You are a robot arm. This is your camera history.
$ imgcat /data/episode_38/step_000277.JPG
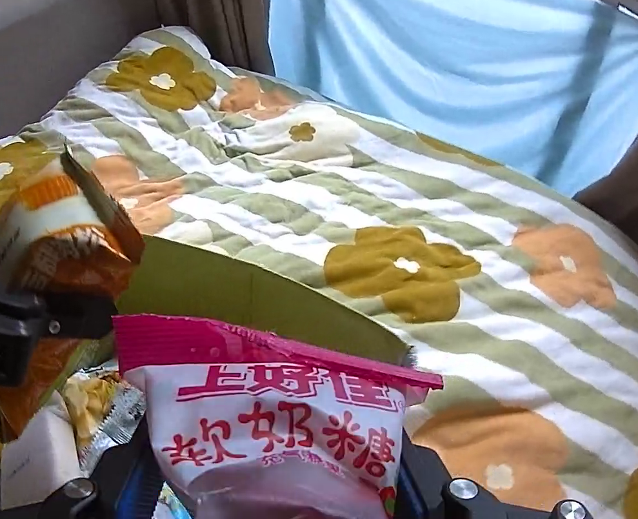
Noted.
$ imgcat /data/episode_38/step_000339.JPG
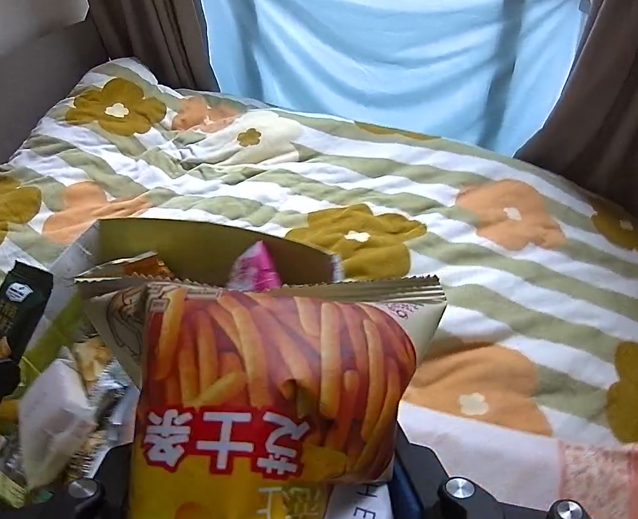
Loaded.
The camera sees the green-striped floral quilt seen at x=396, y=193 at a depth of 0.927 metres.
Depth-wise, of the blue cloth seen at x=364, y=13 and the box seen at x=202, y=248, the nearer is the box.
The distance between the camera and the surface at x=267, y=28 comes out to 1.299 metres.
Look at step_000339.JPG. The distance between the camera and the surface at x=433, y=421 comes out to 0.351 metres.
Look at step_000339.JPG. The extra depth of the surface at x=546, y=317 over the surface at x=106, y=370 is 0.401 metres.
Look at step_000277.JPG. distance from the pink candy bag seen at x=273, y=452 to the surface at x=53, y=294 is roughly 0.100 metres
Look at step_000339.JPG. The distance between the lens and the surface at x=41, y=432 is 0.203 metres.
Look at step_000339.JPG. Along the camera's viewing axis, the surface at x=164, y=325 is 0.078 metres out.
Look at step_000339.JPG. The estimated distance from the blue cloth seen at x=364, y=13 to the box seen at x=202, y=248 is 1.213 metres.
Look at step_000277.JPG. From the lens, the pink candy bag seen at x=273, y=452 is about 0.078 metres away.
